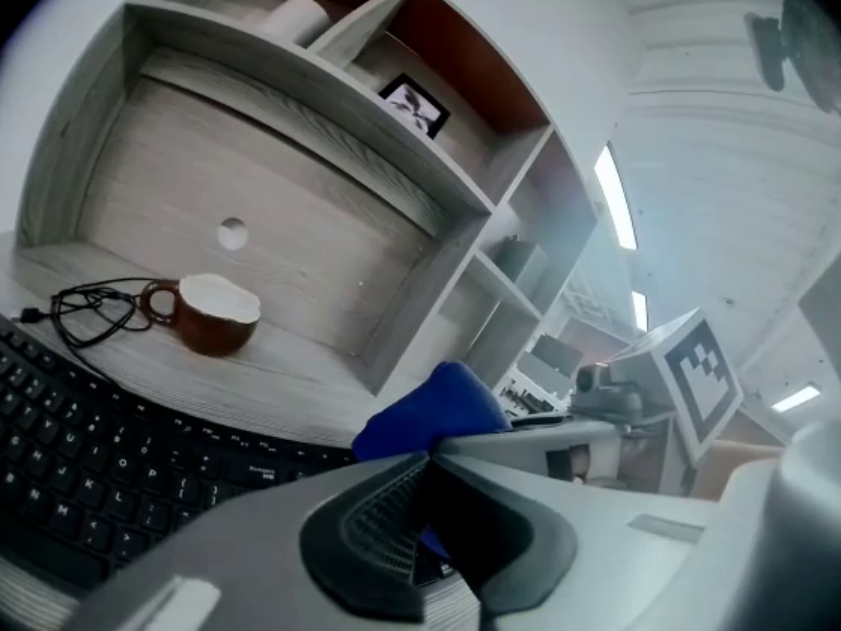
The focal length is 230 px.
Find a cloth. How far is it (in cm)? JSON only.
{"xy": [431, 404], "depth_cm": 14.6}
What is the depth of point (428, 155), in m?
0.238
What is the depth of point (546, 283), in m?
0.473
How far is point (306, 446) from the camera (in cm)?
15.9
